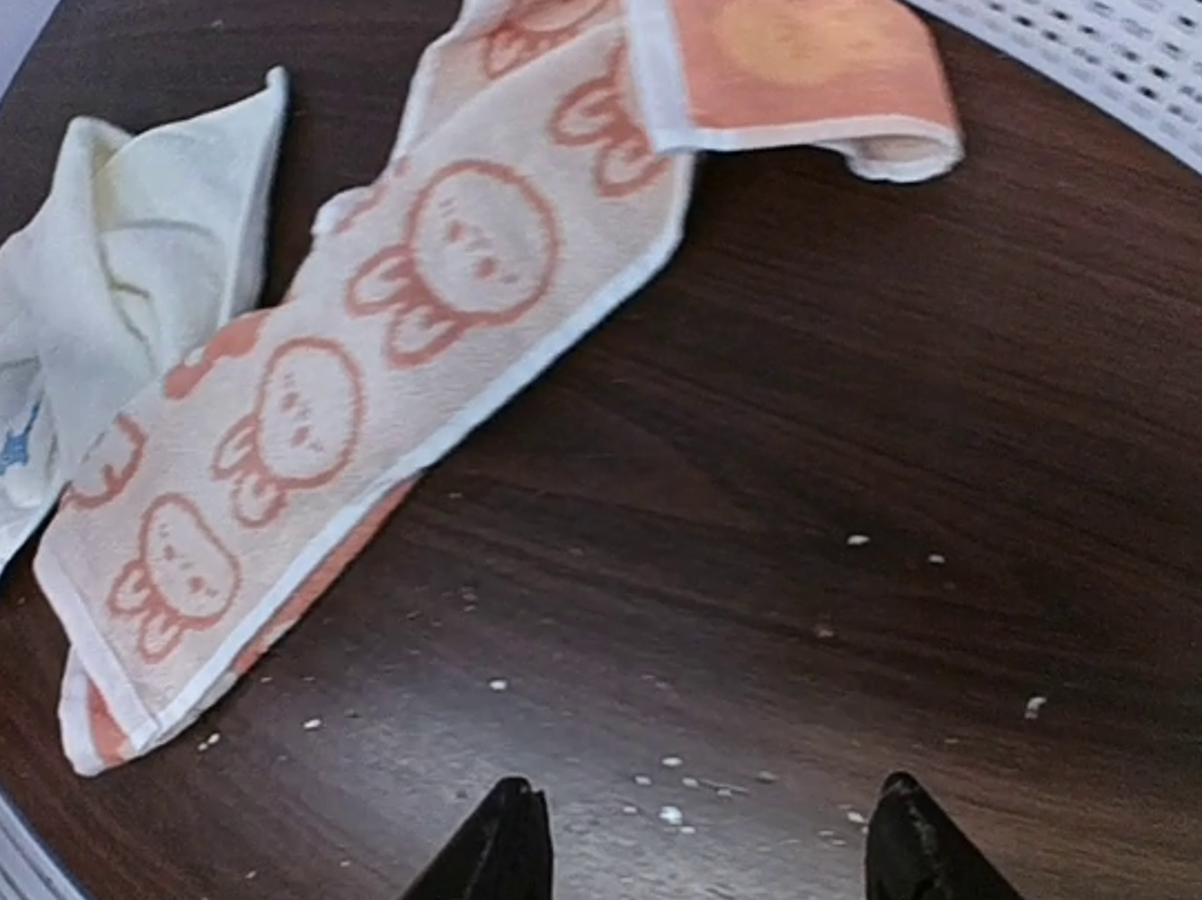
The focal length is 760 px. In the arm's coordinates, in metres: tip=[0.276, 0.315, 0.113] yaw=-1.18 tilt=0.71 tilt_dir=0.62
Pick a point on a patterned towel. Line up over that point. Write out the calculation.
Patterned towel: at (734, 25)
Where the gripper would land: (778, 719)
Gap right in the image ~ 0.000 m
Gap up in the image ~ 0.185 m
Image right, in the arm's axes = (cos(yaw), sin(yaw)) = (cos(-1.18), sin(-1.18)) = (0.381, -0.925)
Image up, in the arm's axes = (-sin(yaw), cos(yaw)) = (0.925, 0.381)
Move = gap right * image right + gap up * image up = 0.000 * (0.381, -0.925) + 0.185 * (0.925, 0.381) = (0.171, 0.070) m
New position = tip + move = (0.276, 0.315) + (0.171, 0.070) = (0.447, 0.385) m
Length of the move = sqrt(0.171**2 + 0.070**2) = 0.185 m
Lined up before moving (within 0.02 m)? 0.185 >= 0.02, so no
